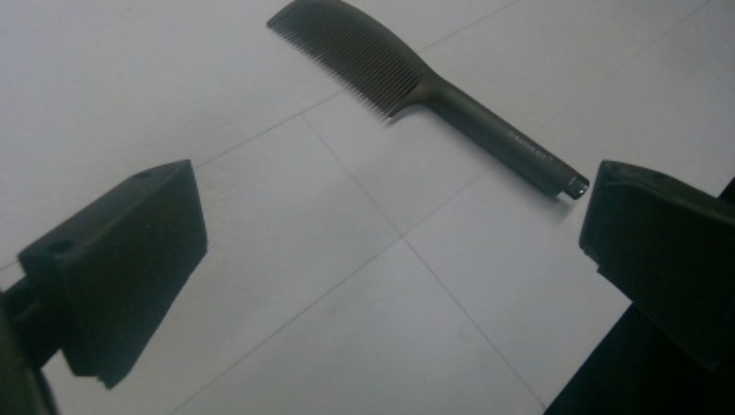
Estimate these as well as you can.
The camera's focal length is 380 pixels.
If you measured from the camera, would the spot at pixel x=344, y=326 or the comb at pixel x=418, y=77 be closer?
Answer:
The spot at pixel x=344, y=326, it seems.
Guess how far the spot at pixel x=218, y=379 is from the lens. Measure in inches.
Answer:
It's 6.4 in away.
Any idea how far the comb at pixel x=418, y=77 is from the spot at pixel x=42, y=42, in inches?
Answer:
About 8.5 in, straight-line.
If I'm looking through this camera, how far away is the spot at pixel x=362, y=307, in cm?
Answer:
About 18.5 cm.
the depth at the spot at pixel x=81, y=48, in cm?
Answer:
It's roughly 21.5 cm from the lens.
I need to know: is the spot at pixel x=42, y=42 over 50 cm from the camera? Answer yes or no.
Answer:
no
